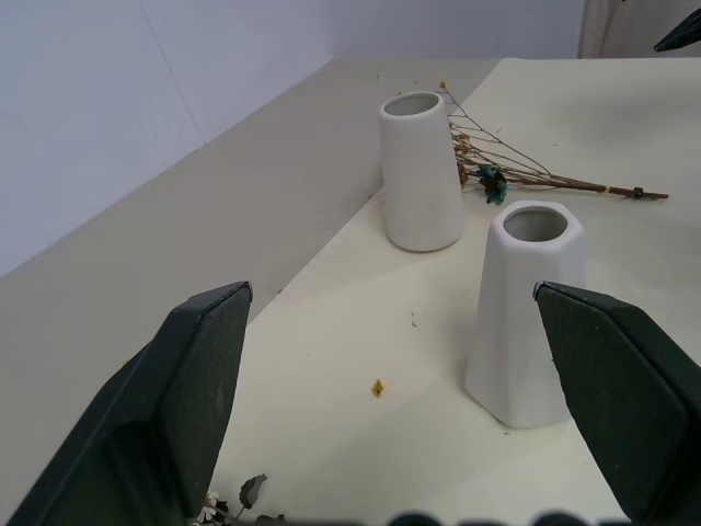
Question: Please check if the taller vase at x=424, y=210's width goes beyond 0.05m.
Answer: yes

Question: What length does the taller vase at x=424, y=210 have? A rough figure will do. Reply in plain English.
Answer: It measures roughly 0.15m.

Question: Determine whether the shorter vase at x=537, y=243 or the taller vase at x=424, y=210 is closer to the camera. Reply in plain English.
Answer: The nearer one is the shorter vase.

